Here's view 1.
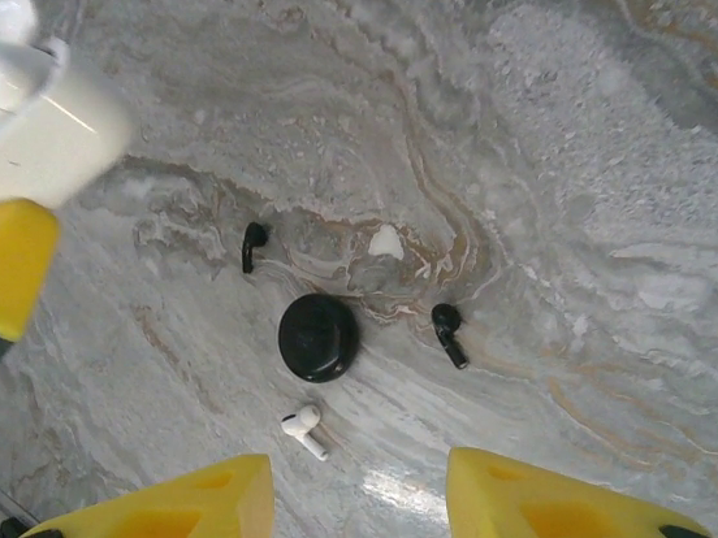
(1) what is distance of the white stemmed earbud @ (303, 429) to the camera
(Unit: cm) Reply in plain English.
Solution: 28.4cm.
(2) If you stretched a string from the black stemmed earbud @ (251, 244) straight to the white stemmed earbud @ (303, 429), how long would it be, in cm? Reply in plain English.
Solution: Estimated: 11.6cm.
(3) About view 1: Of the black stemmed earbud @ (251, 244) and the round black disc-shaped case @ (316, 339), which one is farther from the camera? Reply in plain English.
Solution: The black stemmed earbud lies farther out.
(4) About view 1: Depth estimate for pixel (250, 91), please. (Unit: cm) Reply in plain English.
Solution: Depth: 33.5cm.
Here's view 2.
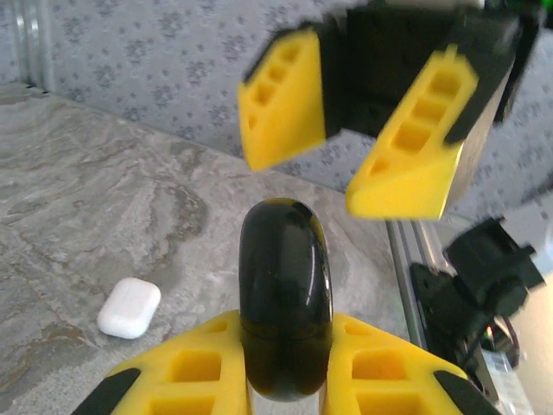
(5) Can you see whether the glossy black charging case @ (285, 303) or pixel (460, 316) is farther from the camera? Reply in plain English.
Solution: pixel (460, 316)
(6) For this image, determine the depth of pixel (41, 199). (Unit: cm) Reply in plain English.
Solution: Close to 40.4cm.
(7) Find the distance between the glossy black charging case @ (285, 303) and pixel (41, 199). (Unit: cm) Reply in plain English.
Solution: Estimated: 44.5cm.
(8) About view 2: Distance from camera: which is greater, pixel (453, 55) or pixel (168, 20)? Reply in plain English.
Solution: The farther one is pixel (168, 20).
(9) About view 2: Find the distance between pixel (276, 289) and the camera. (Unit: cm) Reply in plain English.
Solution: It's roughly 6.6cm from the lens.
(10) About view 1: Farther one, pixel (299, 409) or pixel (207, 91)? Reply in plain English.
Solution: I'd go with pixel (207, 91).
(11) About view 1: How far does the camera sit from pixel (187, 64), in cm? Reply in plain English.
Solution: Maybe 37.0cm.
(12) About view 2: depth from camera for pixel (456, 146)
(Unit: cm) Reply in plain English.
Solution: It's roughly 10.6cm from the lens.
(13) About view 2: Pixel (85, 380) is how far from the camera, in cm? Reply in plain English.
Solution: I'd say 27.1cm.
